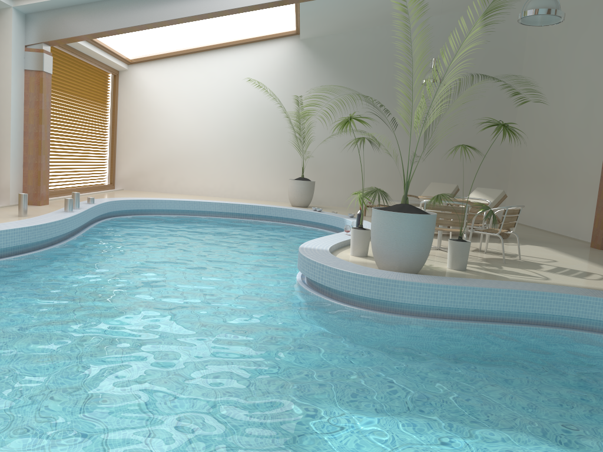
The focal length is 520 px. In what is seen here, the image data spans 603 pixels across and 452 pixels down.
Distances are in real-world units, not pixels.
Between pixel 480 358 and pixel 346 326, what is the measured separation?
3.48 feet

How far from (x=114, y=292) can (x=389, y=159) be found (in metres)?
9.92

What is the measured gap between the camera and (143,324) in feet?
12.9

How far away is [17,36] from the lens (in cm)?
817

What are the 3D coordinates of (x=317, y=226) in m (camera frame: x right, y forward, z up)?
(0.34, 10.83, -0.02)

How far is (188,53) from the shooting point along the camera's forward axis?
13134 mm

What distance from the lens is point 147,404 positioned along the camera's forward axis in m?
2.70

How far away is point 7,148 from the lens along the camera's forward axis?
8.21m

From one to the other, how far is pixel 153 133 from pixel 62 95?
286cm

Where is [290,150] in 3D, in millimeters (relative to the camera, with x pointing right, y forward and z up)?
(-282, 13512, 1958)

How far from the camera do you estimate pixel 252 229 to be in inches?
385

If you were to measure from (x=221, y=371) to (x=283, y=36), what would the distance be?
1139 cm

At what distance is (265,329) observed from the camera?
405 cm

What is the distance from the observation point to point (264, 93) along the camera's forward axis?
43.8 feet

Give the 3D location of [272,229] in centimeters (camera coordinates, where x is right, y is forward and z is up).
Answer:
(-56, 1009, -6)

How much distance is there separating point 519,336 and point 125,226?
21.8 ft

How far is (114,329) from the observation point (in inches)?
149

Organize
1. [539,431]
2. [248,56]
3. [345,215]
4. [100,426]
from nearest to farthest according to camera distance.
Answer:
[100,426] → [539,431] → [345,215] → [248,56]

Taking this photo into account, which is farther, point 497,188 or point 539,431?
point 497,188

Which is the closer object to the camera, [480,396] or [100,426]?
[100,426]

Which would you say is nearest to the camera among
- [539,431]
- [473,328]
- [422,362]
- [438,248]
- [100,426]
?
[100,426]

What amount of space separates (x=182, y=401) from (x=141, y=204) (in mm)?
8255

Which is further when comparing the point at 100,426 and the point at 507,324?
the point at 507,324
